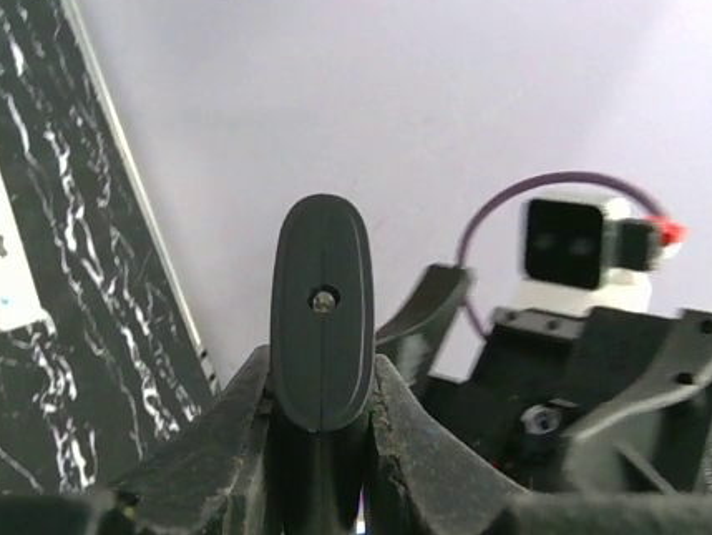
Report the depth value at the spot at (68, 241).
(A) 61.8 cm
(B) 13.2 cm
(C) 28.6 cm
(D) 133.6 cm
(A) 61.8 cm
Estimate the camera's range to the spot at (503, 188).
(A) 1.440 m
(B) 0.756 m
(B) 0.756 m
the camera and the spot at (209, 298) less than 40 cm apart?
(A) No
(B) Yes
(A) No
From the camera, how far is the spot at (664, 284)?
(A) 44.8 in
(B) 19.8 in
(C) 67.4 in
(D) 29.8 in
(D) 29.8 in
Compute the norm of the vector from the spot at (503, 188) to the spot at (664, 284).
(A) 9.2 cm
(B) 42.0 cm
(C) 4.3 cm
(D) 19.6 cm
(D) 19.6 cm
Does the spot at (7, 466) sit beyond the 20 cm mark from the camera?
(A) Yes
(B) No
(A) Yes
